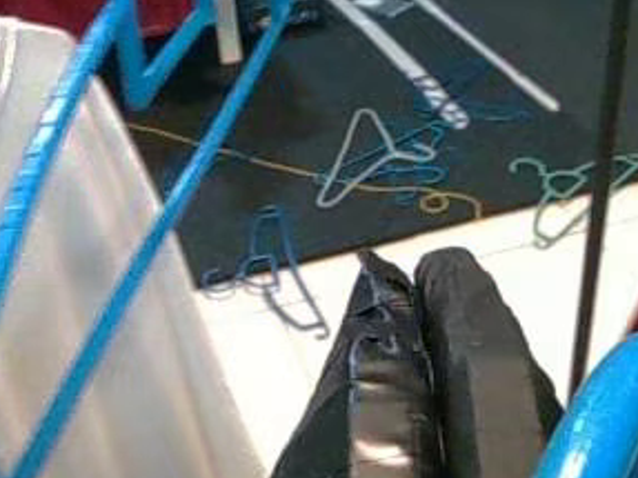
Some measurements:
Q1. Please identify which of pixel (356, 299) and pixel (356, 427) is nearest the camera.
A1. In this photo, of pixel (356, 299) and pixel (356, 427), the one closer to the camera is pixel (356, 427).

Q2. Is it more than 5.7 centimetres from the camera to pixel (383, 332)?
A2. Yes

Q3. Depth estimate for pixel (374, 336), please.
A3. As far as I can tell, pixel (374, 336) is 8.6 centimetres from the camera.

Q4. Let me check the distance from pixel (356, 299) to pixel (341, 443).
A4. In the real scene, pixel (356, 299) and pixel (341, 443) are separated by 2.8 centimetres, point to point.

